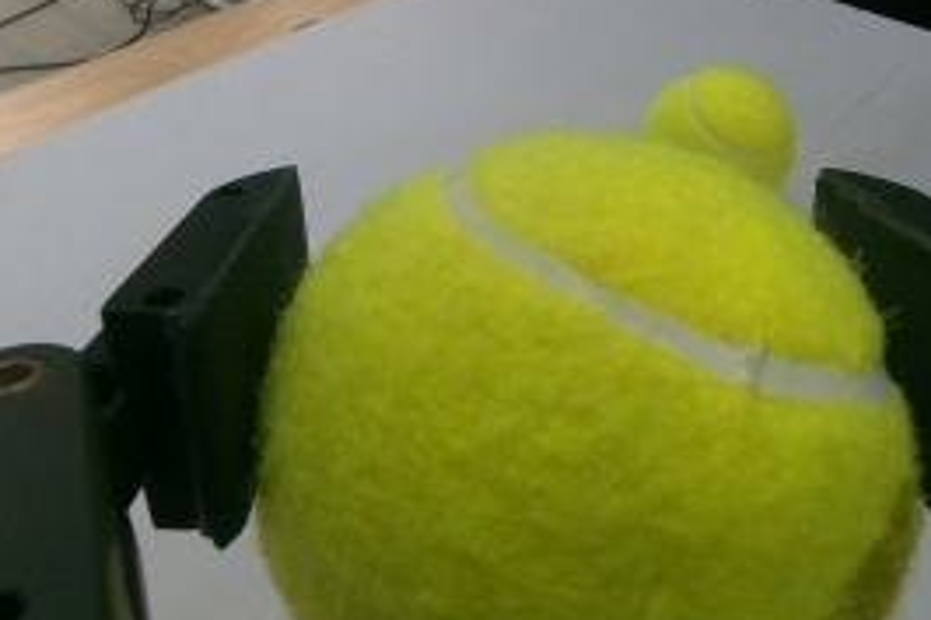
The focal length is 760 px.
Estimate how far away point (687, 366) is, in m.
0.051
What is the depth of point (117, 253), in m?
0.327
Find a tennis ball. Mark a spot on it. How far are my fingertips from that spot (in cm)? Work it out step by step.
Where the fingertips would meet: at (540, 254), depth ≈ 10.8 cm
Tennis ball: at (586, 506), depth ≈ 5.0 cm
Ahead = object depth - fingertip depth = 5.0 - 10.8 = -5.8 cm
Right of the fingertips ≈ 0.1 cm
Down from the fingertips ≈ 1.9 cm
Straight-line distance = √(ahead² + right² + down²) = √((-5.8)² + 0.1² + 1.9²) = 6.1 cm
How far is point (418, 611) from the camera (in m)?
0.055
